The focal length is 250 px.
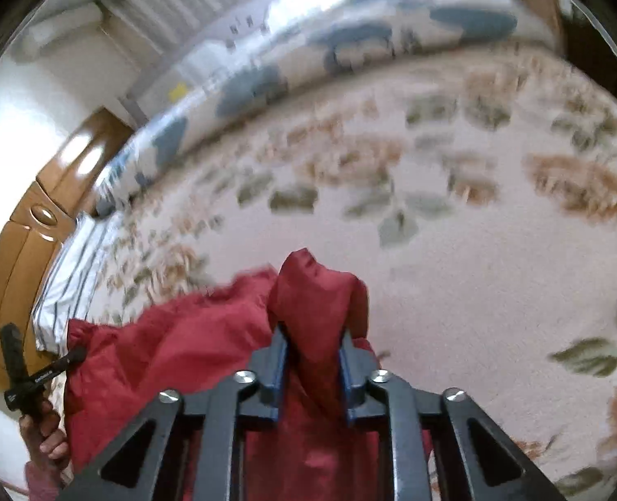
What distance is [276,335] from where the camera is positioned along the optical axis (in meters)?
0.10

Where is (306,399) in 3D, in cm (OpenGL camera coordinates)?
(-0.1, -6.8, -10.2)

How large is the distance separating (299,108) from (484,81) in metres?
0.42

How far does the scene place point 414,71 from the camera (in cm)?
41.2

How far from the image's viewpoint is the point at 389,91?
0.40 meters

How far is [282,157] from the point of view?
1.411 feet

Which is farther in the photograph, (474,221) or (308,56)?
(308,56)

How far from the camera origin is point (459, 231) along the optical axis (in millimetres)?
211

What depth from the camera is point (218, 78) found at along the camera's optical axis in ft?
2.25

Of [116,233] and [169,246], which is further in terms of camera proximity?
[116,233]

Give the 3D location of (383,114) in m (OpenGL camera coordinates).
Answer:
(0.125, 0.228, -0.365)

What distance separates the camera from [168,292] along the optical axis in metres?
0.39

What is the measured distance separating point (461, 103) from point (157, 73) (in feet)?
5.37

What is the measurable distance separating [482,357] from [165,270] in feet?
1.66

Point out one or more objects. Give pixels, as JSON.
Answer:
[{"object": "garment", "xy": [173, 351]}]

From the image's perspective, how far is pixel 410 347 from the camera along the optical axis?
181mm

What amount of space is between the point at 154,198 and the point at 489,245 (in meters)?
0.89
